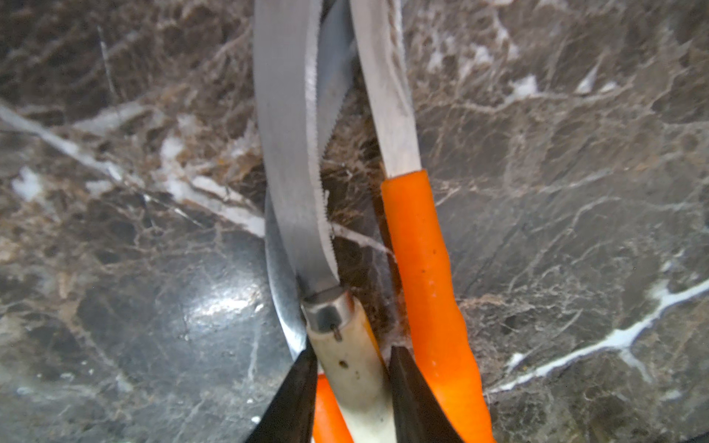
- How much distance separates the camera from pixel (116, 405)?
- Around 99 mm
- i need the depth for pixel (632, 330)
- Around 124 mm
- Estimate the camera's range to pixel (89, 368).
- Around 93 mm
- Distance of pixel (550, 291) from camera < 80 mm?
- No
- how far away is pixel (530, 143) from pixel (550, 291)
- Around 64 mm
